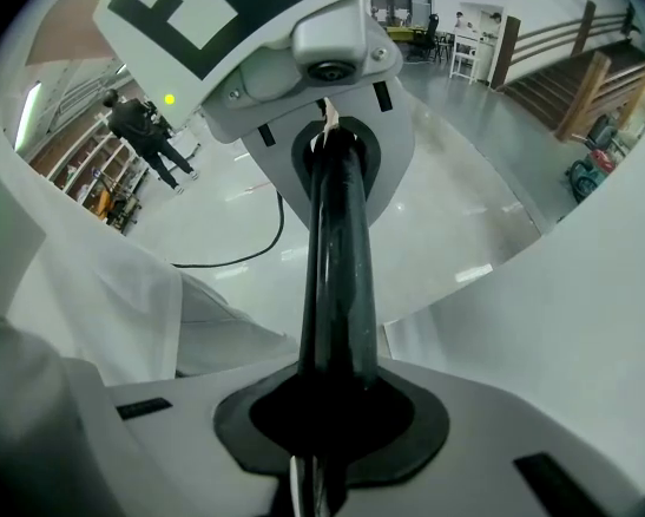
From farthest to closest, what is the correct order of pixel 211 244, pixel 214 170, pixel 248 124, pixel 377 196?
pixel 214 170 > pixel 211 244 > pixel 377 196 > pixel 248 124

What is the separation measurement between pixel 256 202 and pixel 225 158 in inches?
47.58

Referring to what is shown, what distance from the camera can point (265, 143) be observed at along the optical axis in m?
0.086

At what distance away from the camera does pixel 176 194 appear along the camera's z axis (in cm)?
208.8

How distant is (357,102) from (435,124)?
6.857ft

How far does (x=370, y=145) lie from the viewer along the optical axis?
8.4 cm

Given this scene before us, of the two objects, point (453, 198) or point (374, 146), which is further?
point (453, 198)

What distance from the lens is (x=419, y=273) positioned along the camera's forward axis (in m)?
1.016

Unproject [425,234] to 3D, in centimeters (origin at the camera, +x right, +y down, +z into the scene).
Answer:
(70.8, -17.3, 111.0)

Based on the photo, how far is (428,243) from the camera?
3.530 ft

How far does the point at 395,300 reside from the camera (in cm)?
98.6

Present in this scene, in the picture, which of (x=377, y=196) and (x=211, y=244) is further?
(x=211, y=244)

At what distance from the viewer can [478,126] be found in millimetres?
1082

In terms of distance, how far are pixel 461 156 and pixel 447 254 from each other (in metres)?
0.955

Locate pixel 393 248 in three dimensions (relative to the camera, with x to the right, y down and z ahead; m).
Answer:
(0.470, -0.069, 1.123)

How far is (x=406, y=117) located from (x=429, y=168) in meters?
1.724

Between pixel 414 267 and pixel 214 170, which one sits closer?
pixel 414 267

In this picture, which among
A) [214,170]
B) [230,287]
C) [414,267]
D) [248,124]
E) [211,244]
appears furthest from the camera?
[214,170]

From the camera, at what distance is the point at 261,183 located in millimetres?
1700

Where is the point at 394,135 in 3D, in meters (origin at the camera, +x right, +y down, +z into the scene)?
(0.036, -0.065, 0.078)

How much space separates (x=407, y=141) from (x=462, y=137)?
1.782 m

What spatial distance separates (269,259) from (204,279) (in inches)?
25.24

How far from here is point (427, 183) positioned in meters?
1.273
